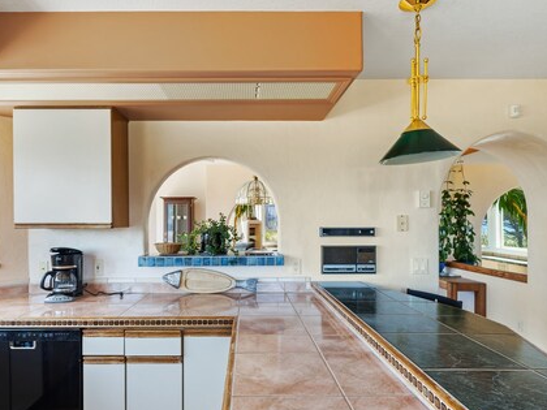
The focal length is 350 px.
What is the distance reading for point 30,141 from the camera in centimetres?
210

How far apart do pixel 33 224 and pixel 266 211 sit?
5.70 metres

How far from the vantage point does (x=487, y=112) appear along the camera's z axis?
2744mm

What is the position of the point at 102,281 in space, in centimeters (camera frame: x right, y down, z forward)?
(-125, 56, 244)

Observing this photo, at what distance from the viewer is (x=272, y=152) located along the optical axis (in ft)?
8.62

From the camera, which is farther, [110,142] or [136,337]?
[110,142]

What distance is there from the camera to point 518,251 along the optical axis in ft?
20.8

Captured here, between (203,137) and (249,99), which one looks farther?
(203,137)

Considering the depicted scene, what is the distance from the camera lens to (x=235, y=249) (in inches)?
109

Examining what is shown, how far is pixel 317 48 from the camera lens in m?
1.83

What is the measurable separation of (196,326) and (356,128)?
1.78 metres

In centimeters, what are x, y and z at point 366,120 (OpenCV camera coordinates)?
(66, -61, 268)

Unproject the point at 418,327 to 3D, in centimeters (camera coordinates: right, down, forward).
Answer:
(58, 50, 147)

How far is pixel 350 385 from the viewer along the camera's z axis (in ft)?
3.37

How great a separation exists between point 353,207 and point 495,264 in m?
3.97

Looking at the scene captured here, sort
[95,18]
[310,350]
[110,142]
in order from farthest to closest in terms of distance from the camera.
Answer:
[110,142] → [95,18] → [310,350]

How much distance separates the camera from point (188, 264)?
8.26ft

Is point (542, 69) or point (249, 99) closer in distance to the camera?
point (249, 99)

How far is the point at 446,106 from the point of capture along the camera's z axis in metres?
2.72

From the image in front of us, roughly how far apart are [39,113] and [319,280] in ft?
7.12

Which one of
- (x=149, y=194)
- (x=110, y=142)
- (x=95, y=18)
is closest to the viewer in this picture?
(x=95, y=18)

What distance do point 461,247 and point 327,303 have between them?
3.25 m

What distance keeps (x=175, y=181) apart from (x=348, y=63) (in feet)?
19.6
